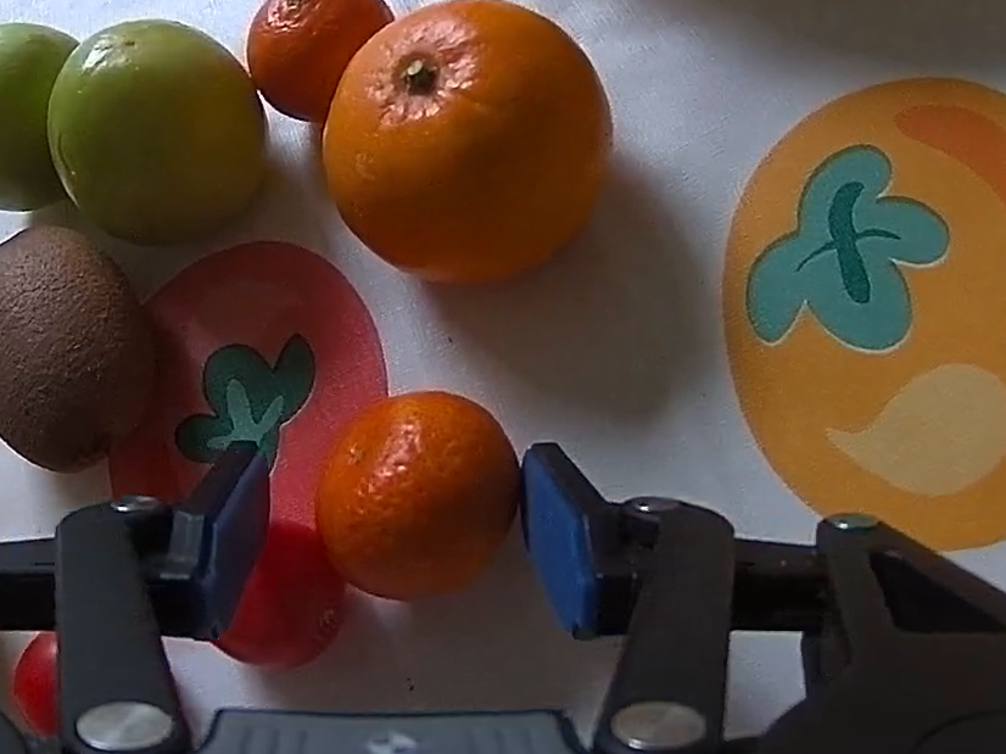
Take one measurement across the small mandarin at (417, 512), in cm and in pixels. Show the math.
Real span ≈ 3.7 cm
Edges: (417, 391), (417, 598)
Span in pixels = 598 - 391 = 207 px
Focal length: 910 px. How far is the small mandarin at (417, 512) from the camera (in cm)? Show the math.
Depth = focal length * real span / span in pixels = 910 * 3.7 / 207 = 16.3 cm
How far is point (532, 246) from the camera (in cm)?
17.3
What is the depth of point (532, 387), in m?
0.18
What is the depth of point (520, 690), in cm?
15.5
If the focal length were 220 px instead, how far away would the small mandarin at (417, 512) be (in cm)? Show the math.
Depth = focal length * real span / span in pixels = 220 * 3.7 / 207 = 3.9 cm
